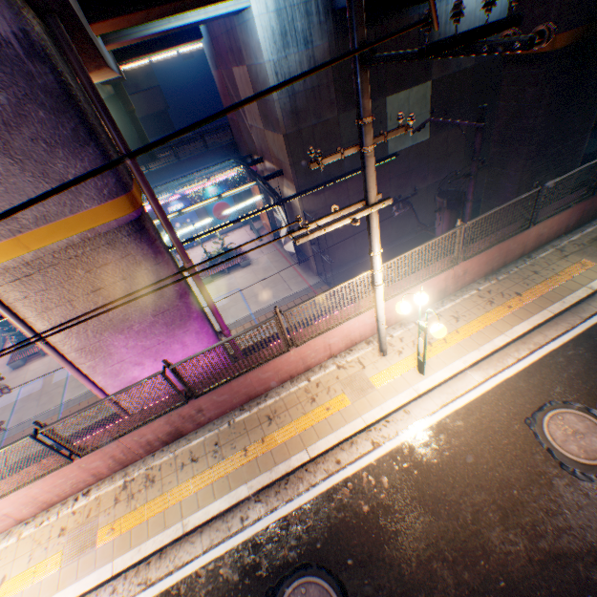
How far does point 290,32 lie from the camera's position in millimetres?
13215

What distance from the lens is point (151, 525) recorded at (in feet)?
20.0

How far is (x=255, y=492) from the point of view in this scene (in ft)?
20.3

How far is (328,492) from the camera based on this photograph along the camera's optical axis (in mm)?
6034

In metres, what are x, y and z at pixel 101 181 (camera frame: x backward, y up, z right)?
(-5.38, 2.06, -3.48)

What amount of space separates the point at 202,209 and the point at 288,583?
26.8m

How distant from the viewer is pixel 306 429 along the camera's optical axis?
6863mm

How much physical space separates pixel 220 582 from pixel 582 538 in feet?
19.5

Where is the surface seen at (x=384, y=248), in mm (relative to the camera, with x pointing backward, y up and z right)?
(-21669, 3525, 6087)

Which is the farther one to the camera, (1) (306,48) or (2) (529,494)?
(1) (306,48)

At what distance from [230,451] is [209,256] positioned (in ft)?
61.5

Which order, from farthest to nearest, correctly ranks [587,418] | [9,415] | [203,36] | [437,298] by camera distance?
[203,36], [9,415], [437,298], [587,418]

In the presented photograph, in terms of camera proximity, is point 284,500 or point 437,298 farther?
point 437,298

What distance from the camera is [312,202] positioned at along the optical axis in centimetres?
1795

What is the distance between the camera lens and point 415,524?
536cm

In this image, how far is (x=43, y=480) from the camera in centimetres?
633

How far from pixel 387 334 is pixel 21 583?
30.3 feet

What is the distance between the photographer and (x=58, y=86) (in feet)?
15.1

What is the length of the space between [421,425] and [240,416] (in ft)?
13.7

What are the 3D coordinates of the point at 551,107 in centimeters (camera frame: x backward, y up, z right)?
(-884, 552, 732)

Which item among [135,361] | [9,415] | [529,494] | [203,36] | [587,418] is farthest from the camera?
[203,36]

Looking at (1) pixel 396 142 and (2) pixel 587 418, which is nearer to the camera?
(2) pixel 587 418

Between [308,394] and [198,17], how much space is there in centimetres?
1453
